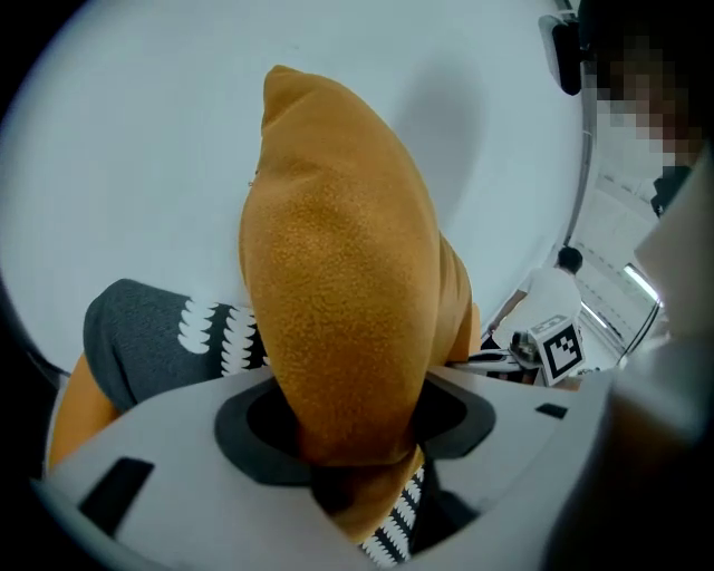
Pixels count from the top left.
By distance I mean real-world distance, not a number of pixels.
Distance from the point at (435,199) to the point at (443,164)? No need to be exact.
Answer:
69 millimeters
Work out how far the point at (435,199) is from the camera's viewpoint. No need to be exact.
Answer:
301 millimeters
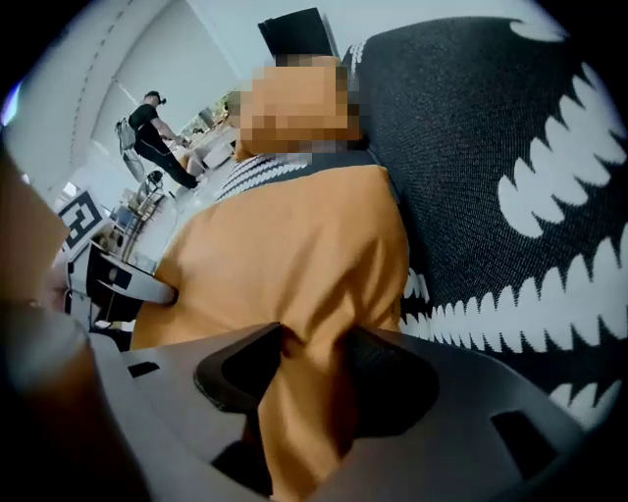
Distance from the cushion at (295,246) to the point at (320,225)? No need to be exact.
Answer:
27 millimeters
Work out how far the cushion at (295,246) is from the camera's viewpoint. No need to be exact.
Answer:
119 millimeters
